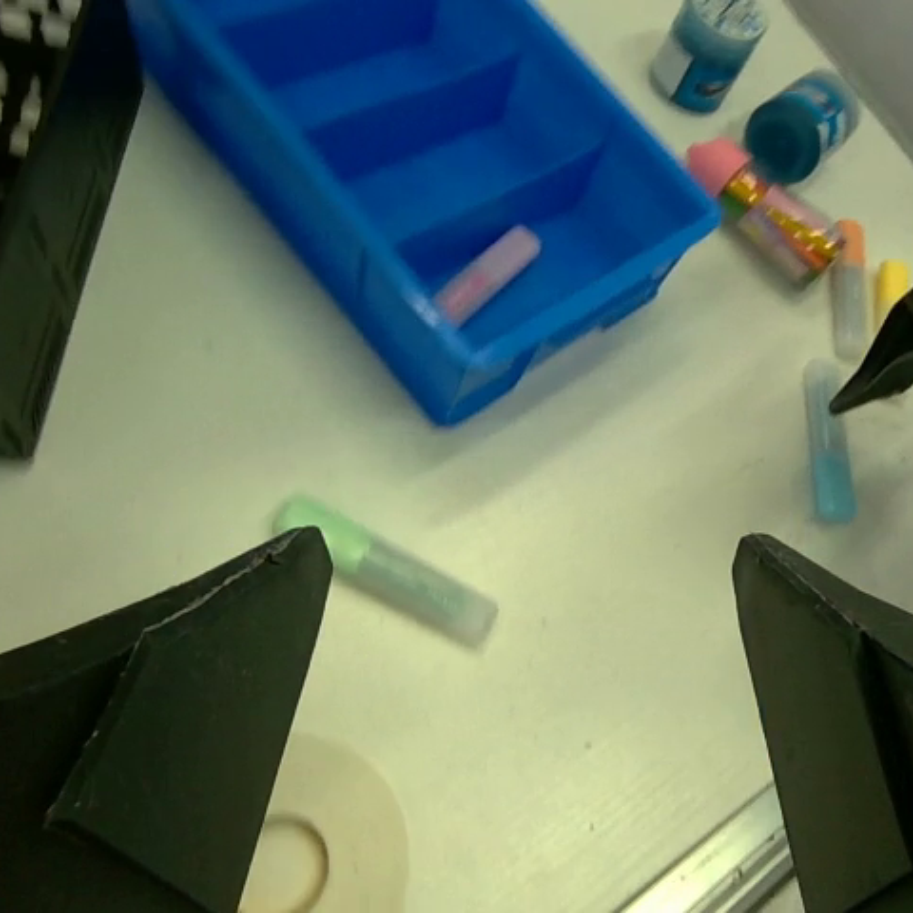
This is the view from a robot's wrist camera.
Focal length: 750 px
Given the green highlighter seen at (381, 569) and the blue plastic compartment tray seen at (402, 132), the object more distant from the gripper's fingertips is the blue plastic compartment tray.
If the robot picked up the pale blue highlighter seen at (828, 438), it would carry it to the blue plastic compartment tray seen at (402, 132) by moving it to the left in the frame.
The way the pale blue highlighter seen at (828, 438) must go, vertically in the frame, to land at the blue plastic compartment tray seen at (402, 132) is up.
